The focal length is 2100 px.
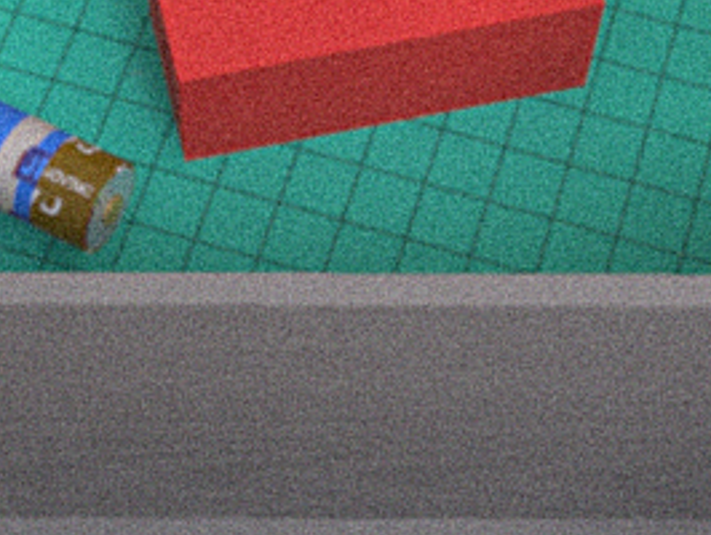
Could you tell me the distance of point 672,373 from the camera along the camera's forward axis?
1.451 feet

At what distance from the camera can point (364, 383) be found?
44.5cm

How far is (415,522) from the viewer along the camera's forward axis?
20.30 inches

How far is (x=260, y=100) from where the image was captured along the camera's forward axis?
547 mm

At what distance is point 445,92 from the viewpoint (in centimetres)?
56.5
